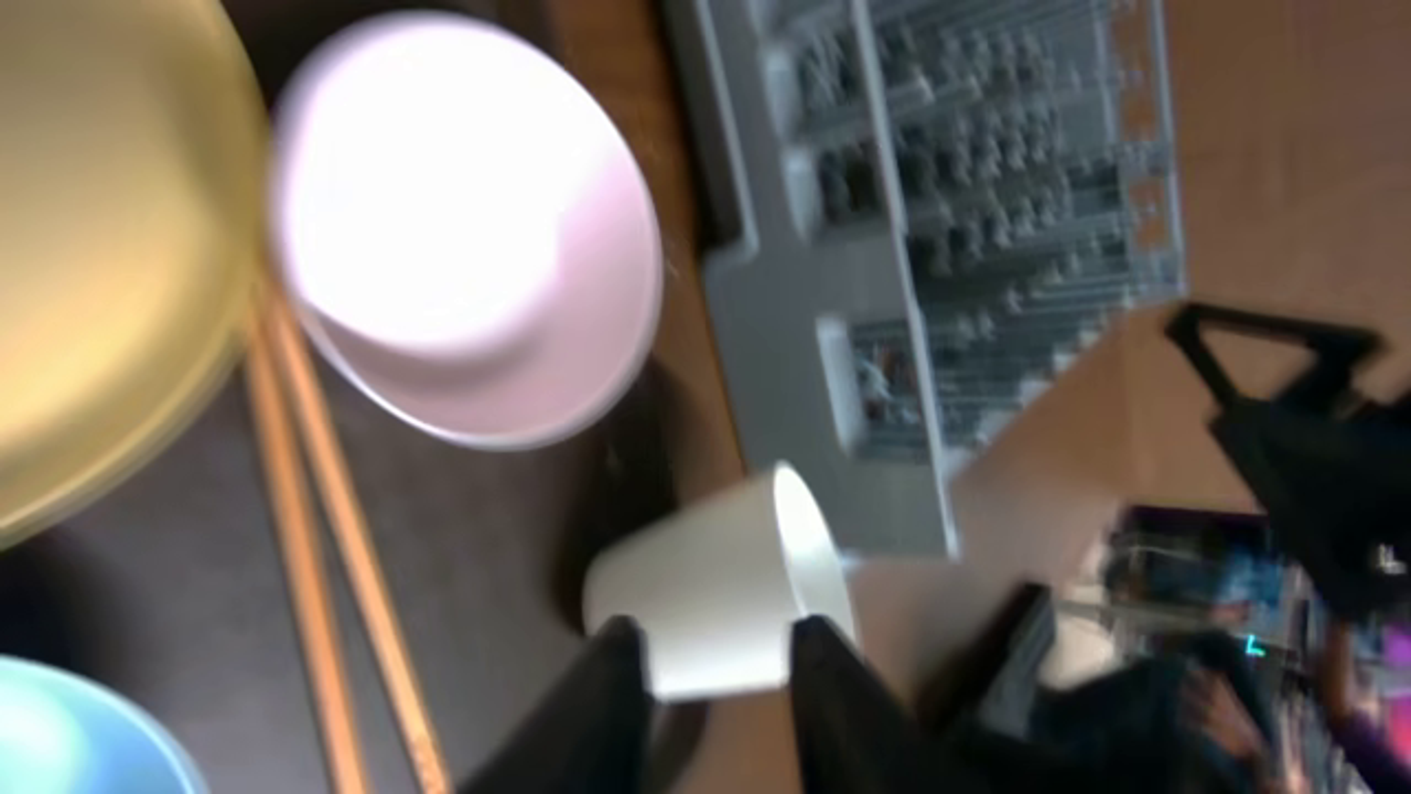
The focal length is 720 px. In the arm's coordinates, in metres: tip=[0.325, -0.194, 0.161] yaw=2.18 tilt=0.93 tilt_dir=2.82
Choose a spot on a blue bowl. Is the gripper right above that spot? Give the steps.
Blue bowl: pixel (84, 746)
Spot straight below the gripper: (294, 526)
Offset right in the image: about -0.045 m
Offset up in the image: about -0.044 m
Image right, in the arm's axes = (cos(yaw), sin(yaw)) = (cos(2.18), sin(2.18)) = (-0.572, 0.820)
Image up, in the arm's axes = (-sin(yaw), cos(yaw)) = (-0.820, -0.572)
Move = offset right * image right + offset up * image up = -0.045 * (-0.572, 0.820) + (-0.044) * (-0.820, -0.572) = (0.062, -0.012) m
Target = tip + move = (0.325, -0.194) + (0.062, -0.012) = (0.387, -0.206) m
Distance to move = sqrt(0.062^2 + (-0.012)^2) = 0.063 m
Lined up (within 0.02 m)? 0.063 >= 0.02, so no
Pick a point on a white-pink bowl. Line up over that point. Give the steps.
White-pink bowl: pixel (468, 243)
Spot straight below the gripper: (294, 526)
Offset right in the image: about 0.051 m
Offset up in the image: about 0.092 m
Image right, in the arm's axes = (cos(yaw), sin(yaw)) = (cos(2.18), sin(2.18)) = (-0.572, 0.820)
Image up, in the arm's axes = (-sin(yaw), cos(yaw)) = (-0.820, -0.572)
Move = offset right * image right + offset up * image up = 0.051 * (-0.572, 0.820) + 0.092 * (-0.820, -0.572) = (-0.105, -0.011) m
Target = tip + move = (0.325, -0.194) + (-0.105, -0.011) = (0.220, -0.205) m
Distance to move = sqrt((-0.105)^2 + (-0.011)^2) = 0.106 m
Lined up already (within 0.02 m)? 0.106 >= 0.02, so no
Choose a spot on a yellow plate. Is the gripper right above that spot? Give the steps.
Yellow plate: pixel (135, 122)
Spot straight below the gripper: (294, 526)
Offset right in the image: about -0.040 m
Offset up in the image: about 0.106 m
Image right, in the arm's axes = (cos(yaw), sin(yaw)) = (cos(2.18), sin(2.18)) = (-0.572, 0.820)
Image up, in the arm's axes = (-sin(yaw), cos(yaw)) = (-0.820, -0.572)
Move = offset right * image right + offset up * image up = -0.040 * (-0.572, 0.820) + 0.106 * (-0.820, -0.572) = (-0.064, -0.093) m
Target = tip + move = (0.325, -0.194) + (-0.064, -0.093) = (0.261, -0.287) m
Distance to move = sqrt((-0.064)^2 + (-0.093)^2) = 0.113 m
Lined up (within 0.02 m)? 0.113 >= 0.02, so no
